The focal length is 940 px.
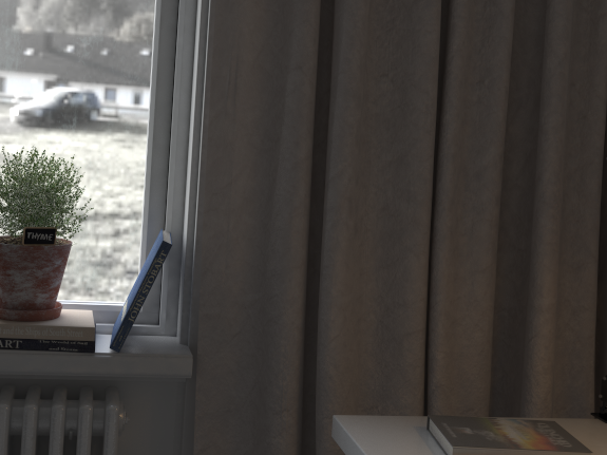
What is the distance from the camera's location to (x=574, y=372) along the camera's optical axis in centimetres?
182

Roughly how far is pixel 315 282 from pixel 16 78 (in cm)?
70

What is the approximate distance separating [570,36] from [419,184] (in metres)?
0.39

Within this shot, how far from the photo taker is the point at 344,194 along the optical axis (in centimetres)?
166

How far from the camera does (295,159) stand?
1.67 m

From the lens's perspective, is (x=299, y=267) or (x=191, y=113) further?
(x=191, y=113)

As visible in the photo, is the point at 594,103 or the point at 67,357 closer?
the point at 67,357

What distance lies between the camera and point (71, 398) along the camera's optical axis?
69.5 inches

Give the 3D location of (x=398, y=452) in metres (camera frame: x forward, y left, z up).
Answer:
(1.42, -0.14, -0.33)

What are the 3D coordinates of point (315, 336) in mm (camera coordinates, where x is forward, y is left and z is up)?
(1772, -21, -202)

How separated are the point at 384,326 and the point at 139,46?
0.73 meters

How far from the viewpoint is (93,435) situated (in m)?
1.70

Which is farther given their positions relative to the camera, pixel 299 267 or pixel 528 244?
pixel 528 244

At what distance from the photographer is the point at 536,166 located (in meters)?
1.76

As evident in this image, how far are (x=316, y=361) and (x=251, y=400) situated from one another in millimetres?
140

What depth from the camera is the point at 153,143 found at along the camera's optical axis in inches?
72.5

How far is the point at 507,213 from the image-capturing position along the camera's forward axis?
185 centimetres

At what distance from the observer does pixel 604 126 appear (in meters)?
1.80

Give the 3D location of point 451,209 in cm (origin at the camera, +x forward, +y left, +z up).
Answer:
(174, -27, 3)

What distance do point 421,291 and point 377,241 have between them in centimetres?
12

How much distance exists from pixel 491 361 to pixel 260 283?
46cm
